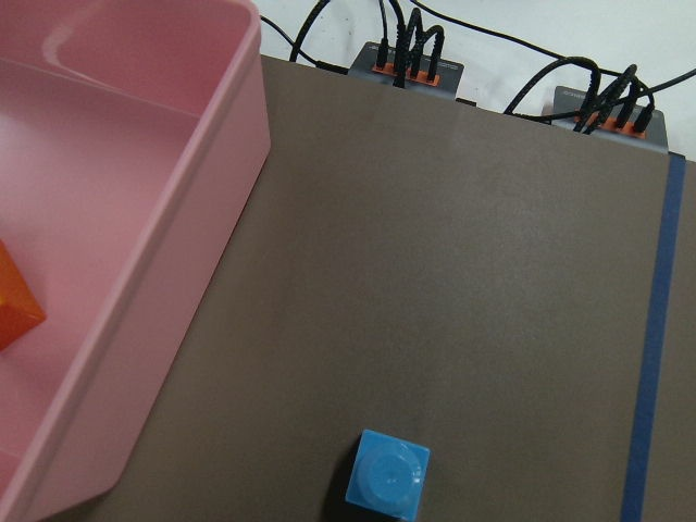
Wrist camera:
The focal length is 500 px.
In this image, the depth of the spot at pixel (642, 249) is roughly 29.5 centimeters.
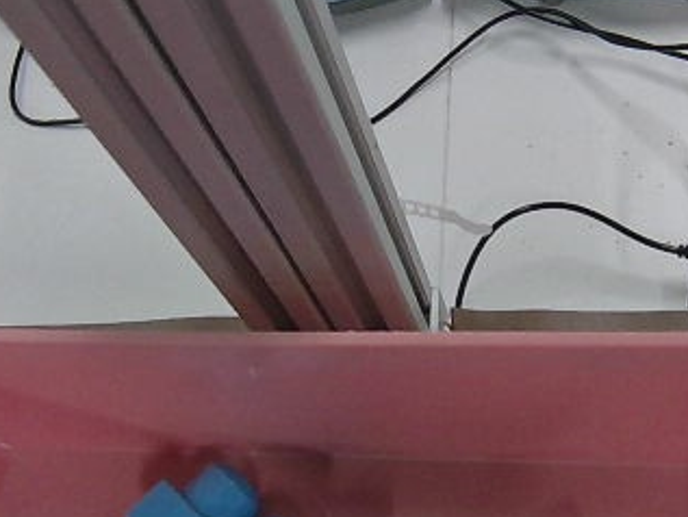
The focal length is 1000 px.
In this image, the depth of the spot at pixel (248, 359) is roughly 31.9 centimeters.
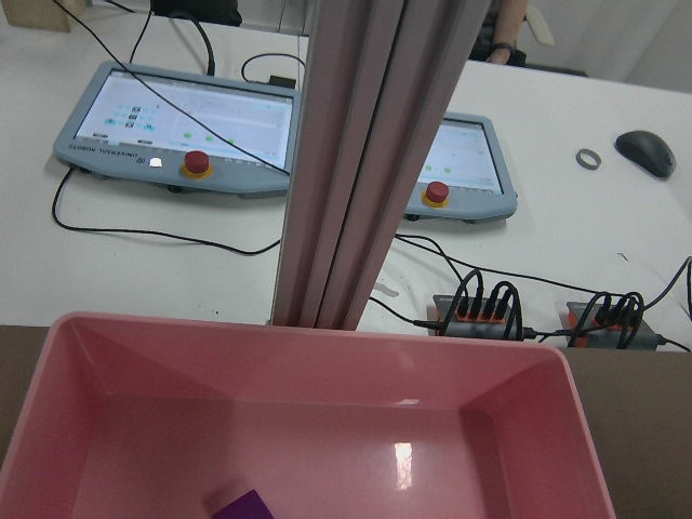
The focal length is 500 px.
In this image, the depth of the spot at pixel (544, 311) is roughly 63.4 centimeters.
